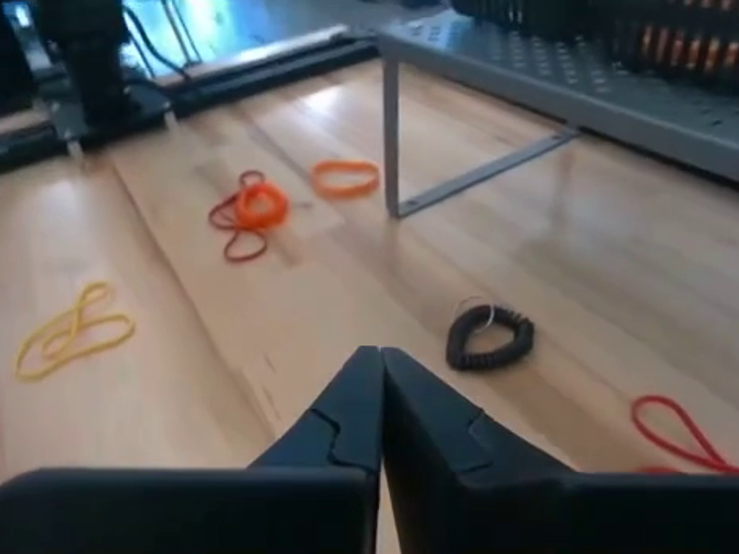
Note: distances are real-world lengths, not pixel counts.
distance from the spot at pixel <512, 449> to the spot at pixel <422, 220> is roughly 0.341 meters
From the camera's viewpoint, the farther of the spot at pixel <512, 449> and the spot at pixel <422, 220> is the spot at pixel <422, 220>.
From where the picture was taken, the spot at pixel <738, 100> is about 0.209 meters away.
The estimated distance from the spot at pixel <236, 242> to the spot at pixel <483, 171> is 0.218 meters.
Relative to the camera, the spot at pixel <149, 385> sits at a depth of 0.289 meters.
